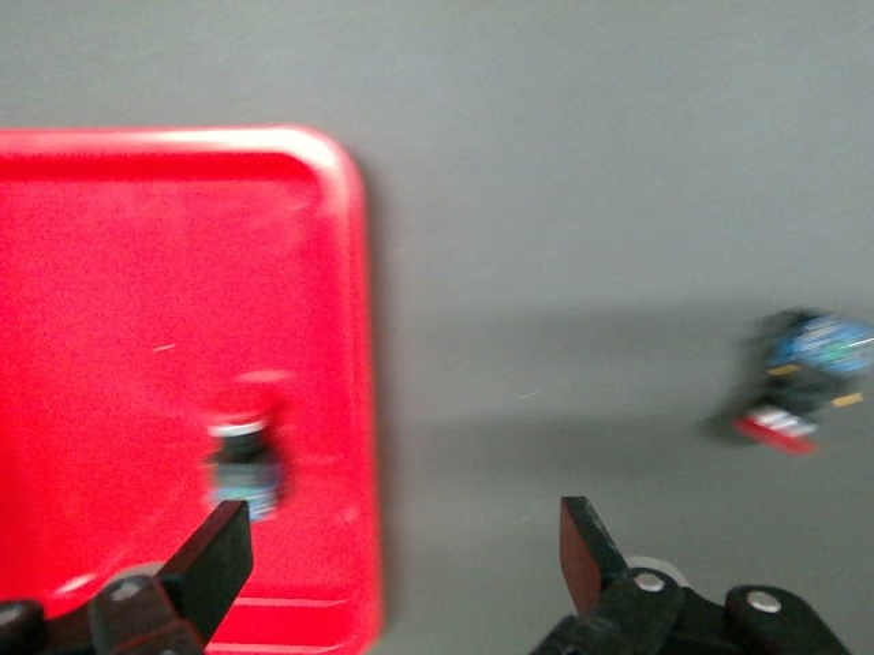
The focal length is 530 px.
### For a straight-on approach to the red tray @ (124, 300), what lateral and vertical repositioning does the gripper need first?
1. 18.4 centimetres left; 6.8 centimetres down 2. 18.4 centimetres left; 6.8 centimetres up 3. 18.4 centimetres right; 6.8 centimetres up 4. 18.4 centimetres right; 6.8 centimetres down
2

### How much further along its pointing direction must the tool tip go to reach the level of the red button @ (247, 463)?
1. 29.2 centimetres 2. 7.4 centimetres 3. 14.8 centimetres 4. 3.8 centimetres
3

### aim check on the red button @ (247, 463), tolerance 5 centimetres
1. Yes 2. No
2

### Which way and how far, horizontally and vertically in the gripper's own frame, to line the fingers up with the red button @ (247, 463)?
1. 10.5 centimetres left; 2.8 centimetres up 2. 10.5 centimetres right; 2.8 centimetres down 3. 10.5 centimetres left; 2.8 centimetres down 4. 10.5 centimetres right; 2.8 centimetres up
3

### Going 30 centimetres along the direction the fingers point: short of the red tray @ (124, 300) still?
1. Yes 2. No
2

